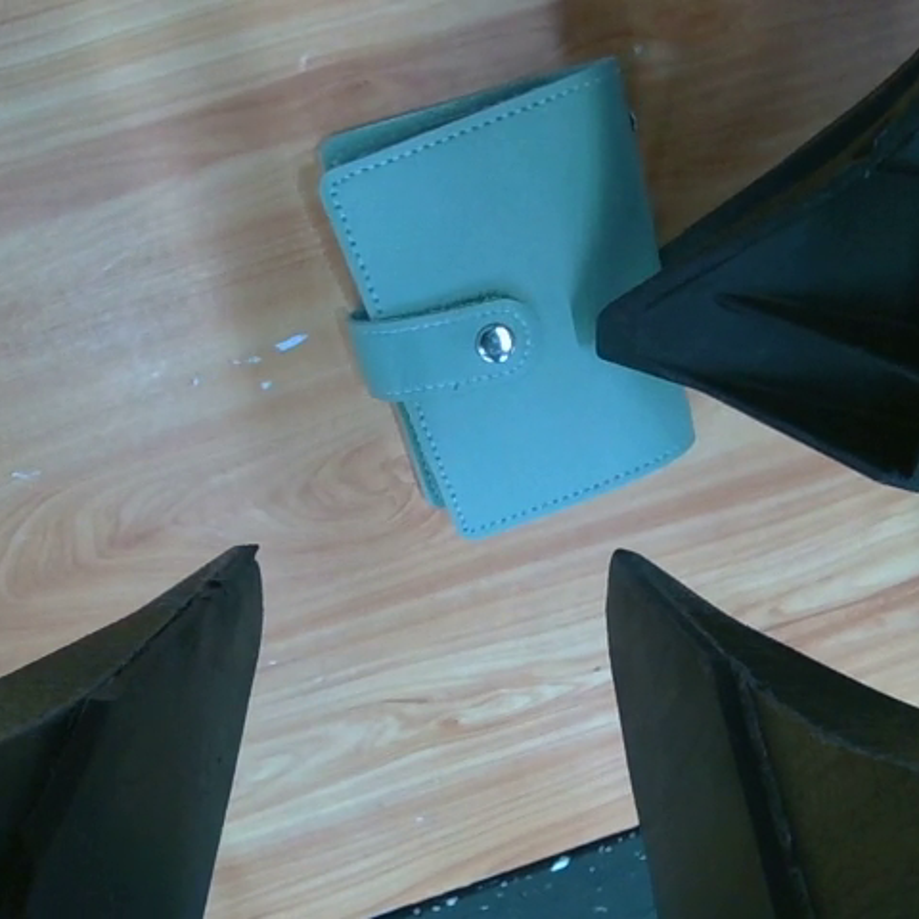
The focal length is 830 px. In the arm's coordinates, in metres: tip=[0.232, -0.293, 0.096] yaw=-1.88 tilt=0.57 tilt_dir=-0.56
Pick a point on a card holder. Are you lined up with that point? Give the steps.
Card holder: at (504, 288)
Where the gripper would land: (380, 425)
Error right in the image ≈ 0.029 m
Error up in the image ≈ 0.041 m
Image right, in the arm's axes = (cos(yaw), sin(yaw)) = (cos(-1.88), sin(-1.88)) = (-0.304, -0.953)
Image up, in the arm's axes = (-sin(yaw), cos(yaw)) = (0.953, -0.304)
Move = error right × image right + error up × image up = 0.029 × (-0.304, -0.953) + 0.041 × (0.953, -0.304) = (0.030, -0.040) m
Target = tip + move = (0.232, -0.293) + (0.030, -0.040) = (0.262, -0.333) m
Distance to move = √(0.030² + (-0.040)²) = 0.050 m
Lined up (within 0.02 m)? 0.050 ≥ 0.02, so no
